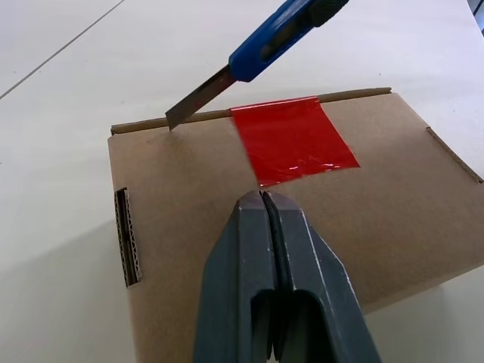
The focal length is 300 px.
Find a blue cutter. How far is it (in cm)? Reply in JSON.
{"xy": [291, 22], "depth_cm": 10.0}
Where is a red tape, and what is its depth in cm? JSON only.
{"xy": [291, 140], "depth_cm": 13.7}
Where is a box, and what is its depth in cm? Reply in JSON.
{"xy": [401, 217], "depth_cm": 11.5}
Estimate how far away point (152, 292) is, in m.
0.088
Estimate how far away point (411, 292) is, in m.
0.100
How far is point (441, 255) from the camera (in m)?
0.106
